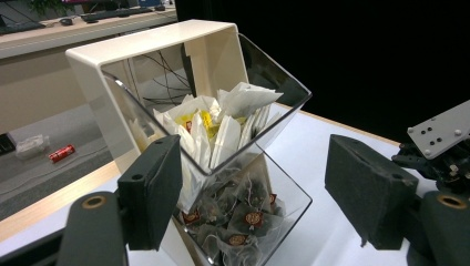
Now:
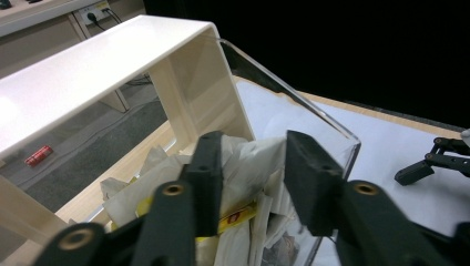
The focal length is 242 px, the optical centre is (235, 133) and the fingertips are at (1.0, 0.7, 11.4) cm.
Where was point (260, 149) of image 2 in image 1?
[252, 90]
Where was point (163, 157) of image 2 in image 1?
[194, 97]
